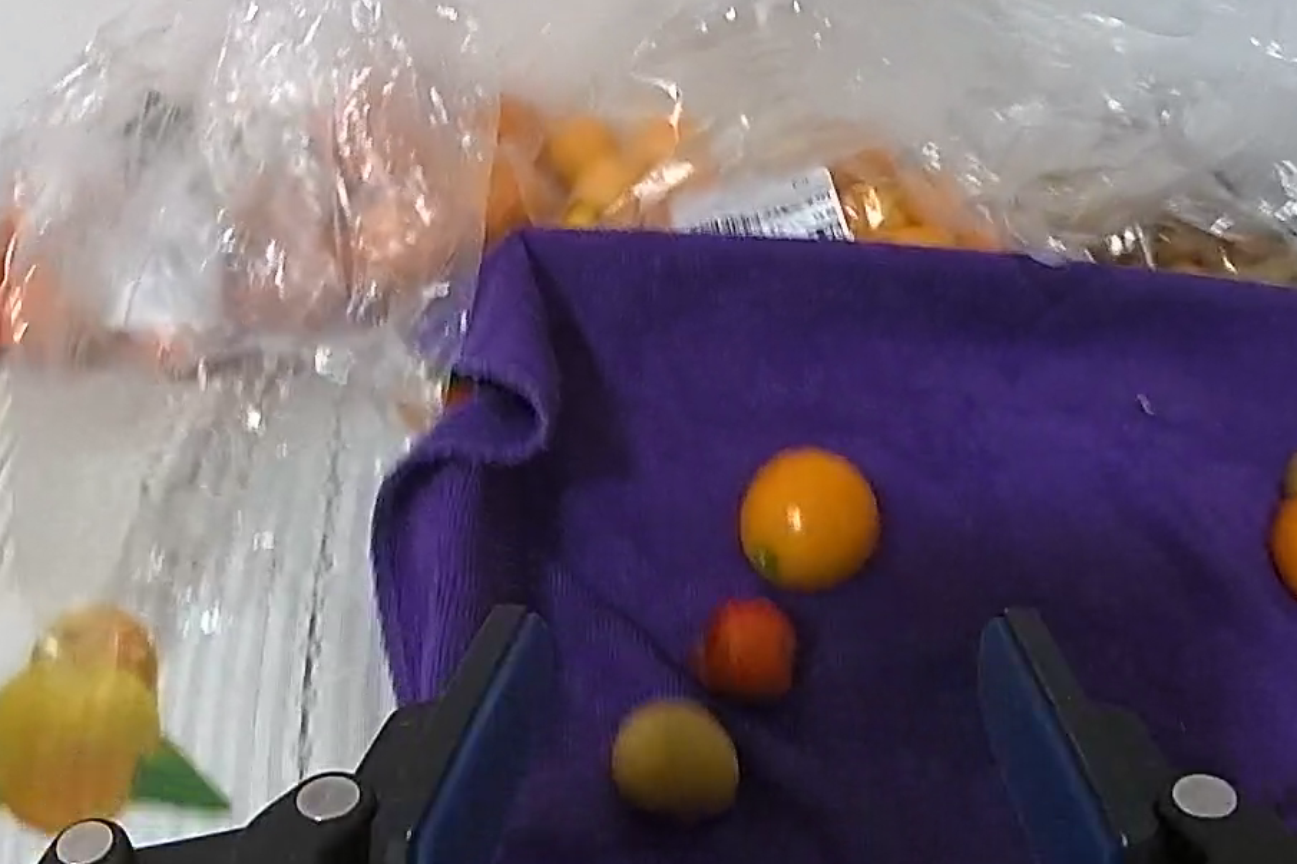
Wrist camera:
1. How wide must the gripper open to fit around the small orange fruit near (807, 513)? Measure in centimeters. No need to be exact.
3 cm
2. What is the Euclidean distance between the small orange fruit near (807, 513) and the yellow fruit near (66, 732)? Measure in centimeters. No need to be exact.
20 cm
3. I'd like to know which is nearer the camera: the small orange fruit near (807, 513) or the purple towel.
The small orange fruit
